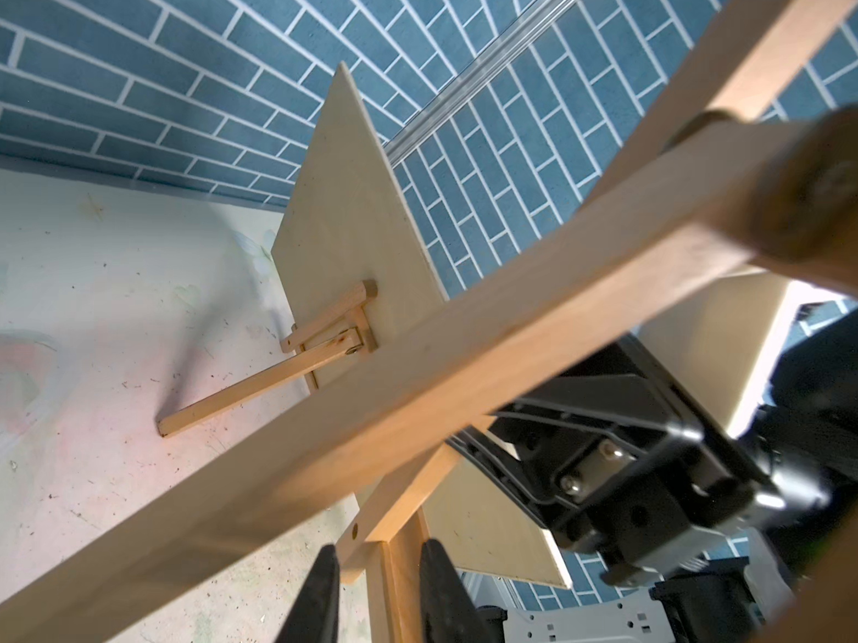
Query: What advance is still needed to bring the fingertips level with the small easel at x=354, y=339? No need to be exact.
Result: 28 cm
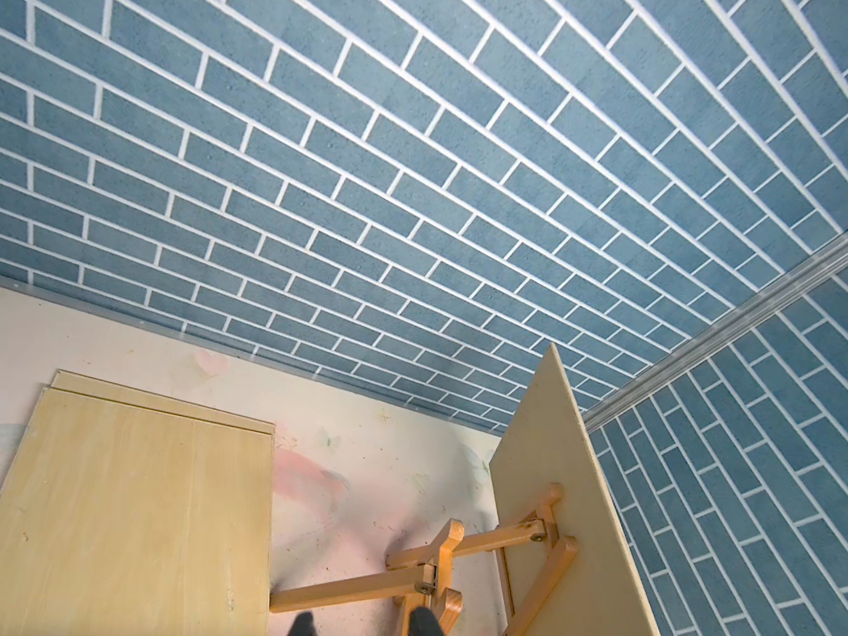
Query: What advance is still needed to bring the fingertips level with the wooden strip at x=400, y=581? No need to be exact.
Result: 24 cm
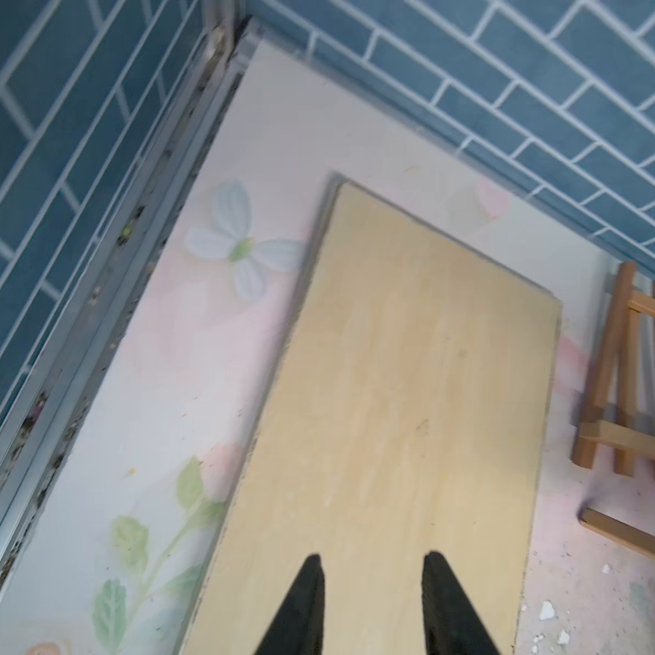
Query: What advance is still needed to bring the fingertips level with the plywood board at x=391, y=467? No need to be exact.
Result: 21 cm
